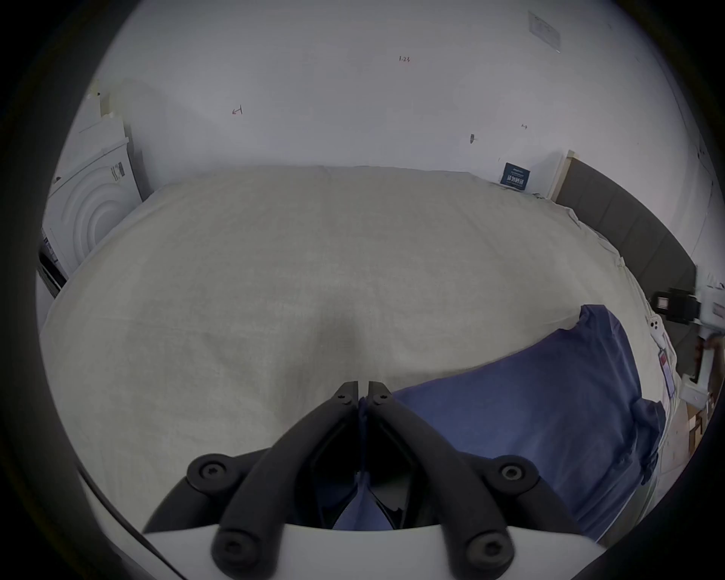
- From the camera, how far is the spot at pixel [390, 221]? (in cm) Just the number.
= 40.4
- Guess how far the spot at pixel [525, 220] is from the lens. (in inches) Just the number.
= 20.0
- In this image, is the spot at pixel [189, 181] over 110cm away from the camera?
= no
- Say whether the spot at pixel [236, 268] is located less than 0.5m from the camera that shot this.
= yes
